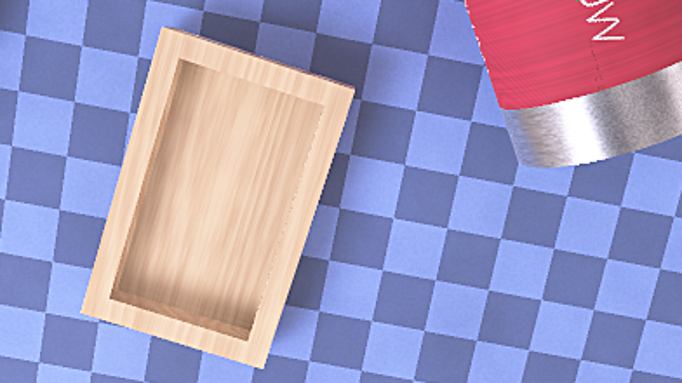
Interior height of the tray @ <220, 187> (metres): 0.008 m
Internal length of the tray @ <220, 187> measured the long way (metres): 0.069 m
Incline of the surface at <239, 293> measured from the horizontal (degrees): 0°
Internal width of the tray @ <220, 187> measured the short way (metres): 0.040 m
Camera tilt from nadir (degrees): 11°
